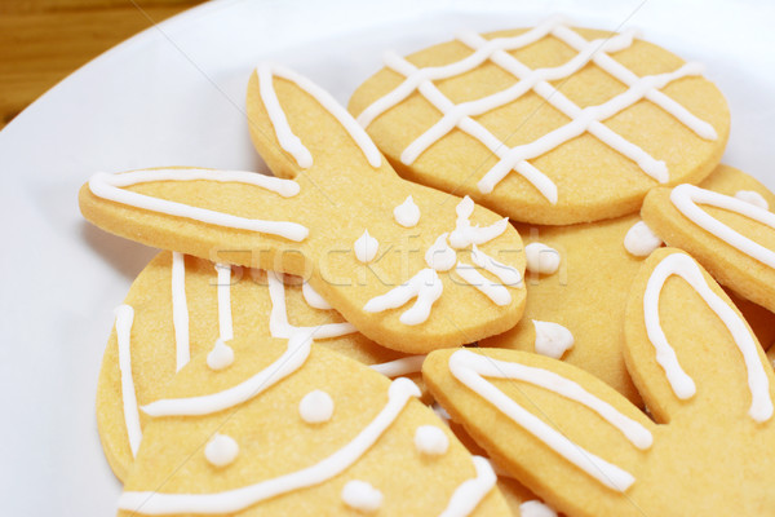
please estimate depth for the spot at (x=543, y=69)
Answer: around 28.4 cm
Using depth, how far is the bunny ear @ (x=305, y=127) from the golden brown cookie @ (x=332, y=225)?
Answer: around 2.9 cm
Based on this photo, what's the distance between the spot at (x=202, y=119) and the oval cookie @ (x=545, y=119)?
Answer: around 7.7 cm
Work out how far the spot at (x=304, y=181) is from the spot at (x=543, y=69).
Answer: around 6.3 cm
Find the depth of the bunny ear @ (x=305, y=127).
Answer: around 26.9 cm
